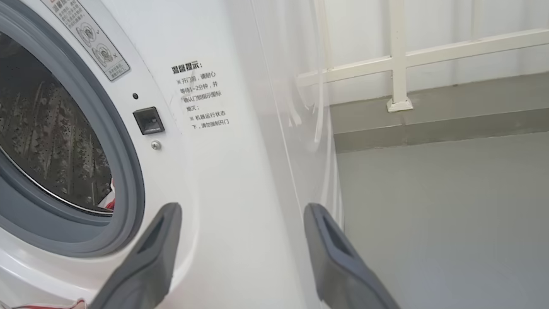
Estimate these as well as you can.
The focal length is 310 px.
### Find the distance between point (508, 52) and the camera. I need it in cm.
Estimated at 87.1 centimetres.

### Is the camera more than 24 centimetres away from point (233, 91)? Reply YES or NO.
NO

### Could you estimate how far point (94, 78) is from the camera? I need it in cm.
The camera is 22.0 centimetres from point (94, 78).

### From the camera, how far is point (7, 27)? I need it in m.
Roughly 0.204 metres.

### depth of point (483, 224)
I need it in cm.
The camera is 60.6 centimetres from point (483, 224).

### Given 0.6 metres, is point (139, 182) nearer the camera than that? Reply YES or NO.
YES

